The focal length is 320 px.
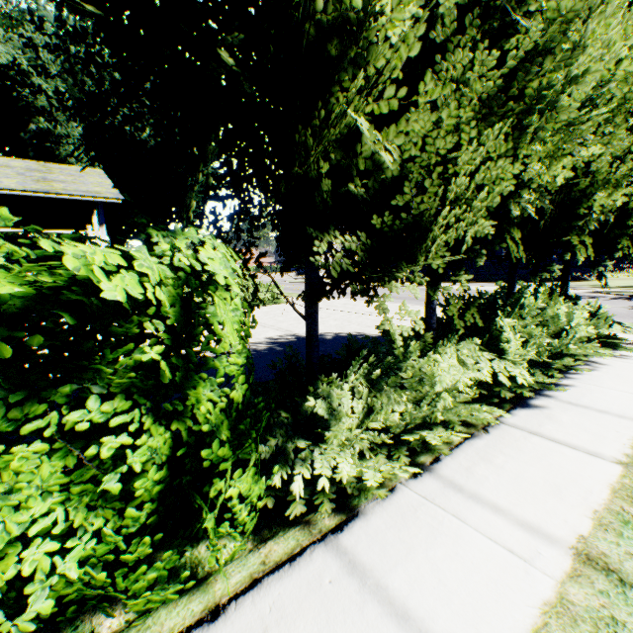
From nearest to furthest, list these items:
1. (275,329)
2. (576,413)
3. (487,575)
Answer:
(487,575)
(576,413)
(275,329)

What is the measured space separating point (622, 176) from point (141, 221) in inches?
238

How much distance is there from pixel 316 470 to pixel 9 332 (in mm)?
2082

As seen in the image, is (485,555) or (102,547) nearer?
(102,547)

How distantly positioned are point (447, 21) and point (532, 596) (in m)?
3.81

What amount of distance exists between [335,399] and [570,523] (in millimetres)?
1952

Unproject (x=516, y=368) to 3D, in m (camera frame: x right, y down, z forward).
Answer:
(2.81, 0.73, 4.44)

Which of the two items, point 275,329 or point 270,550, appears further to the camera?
point 275,329

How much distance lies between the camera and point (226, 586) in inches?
77.3

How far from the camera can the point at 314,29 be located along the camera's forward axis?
6.63 feet

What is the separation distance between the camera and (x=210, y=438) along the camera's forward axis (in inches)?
81.5

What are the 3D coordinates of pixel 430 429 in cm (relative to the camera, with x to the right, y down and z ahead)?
(133, 132, 369)

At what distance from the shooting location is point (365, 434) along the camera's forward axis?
9.72ft

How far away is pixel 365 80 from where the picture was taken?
2471mm

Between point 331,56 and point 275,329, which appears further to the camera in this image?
point 275,329

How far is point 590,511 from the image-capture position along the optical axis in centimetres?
245

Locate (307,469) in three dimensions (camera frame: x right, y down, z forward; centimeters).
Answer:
(-7, 121, 250)

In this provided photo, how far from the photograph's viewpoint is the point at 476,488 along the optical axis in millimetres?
2750

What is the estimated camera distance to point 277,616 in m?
1.79

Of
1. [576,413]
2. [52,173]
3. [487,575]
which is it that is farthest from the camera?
[52,173]

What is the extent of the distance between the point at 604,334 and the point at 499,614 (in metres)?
7.40

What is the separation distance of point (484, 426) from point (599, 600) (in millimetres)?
2003

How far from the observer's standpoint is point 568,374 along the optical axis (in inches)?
210
